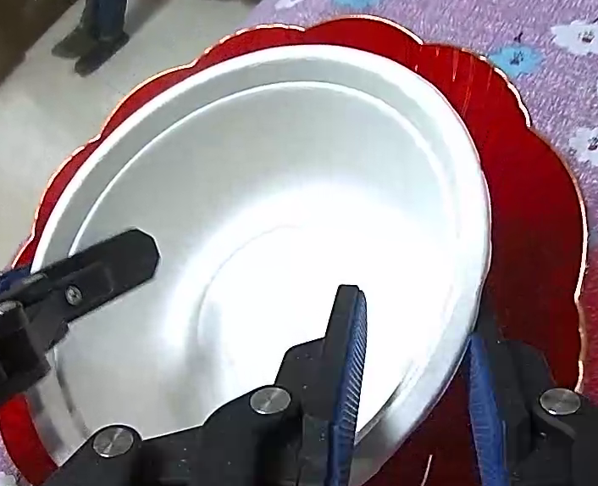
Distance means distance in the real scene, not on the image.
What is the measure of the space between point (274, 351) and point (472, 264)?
0.284ft

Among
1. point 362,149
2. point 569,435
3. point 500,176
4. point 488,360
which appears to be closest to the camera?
point 569,435

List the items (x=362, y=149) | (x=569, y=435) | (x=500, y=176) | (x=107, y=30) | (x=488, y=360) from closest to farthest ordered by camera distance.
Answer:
(x=569, y=435) < (x=488, y=360) < (x=500, y=176) < (x=362, y=149) < (x=107, y=30)

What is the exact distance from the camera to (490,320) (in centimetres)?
10.1

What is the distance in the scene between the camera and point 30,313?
128mm

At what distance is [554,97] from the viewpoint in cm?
17.9

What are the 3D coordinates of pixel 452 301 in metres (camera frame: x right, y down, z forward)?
(0.031, 0.012, 0.103)

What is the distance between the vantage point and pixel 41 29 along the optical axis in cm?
253.0

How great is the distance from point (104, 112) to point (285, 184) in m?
1.822

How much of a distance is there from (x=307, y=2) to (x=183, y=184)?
13.2 cm

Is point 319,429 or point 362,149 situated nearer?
point 319,429

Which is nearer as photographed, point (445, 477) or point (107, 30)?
point (445, 477)

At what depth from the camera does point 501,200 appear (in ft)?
0.399

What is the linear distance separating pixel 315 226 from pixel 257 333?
0.140ft

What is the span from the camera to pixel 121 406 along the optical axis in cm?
16.2

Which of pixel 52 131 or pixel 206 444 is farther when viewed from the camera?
pixel 52 131

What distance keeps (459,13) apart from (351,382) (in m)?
0.193

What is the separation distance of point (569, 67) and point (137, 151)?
0.174 m

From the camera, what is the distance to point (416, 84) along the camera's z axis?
0.447ft

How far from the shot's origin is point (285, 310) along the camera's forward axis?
0.583ft

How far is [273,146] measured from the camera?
182 mm

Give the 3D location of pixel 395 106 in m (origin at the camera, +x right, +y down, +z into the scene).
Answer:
(0.027, -0.039, 0.145)

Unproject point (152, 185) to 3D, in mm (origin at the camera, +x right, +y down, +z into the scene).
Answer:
(-56, -20, 191)
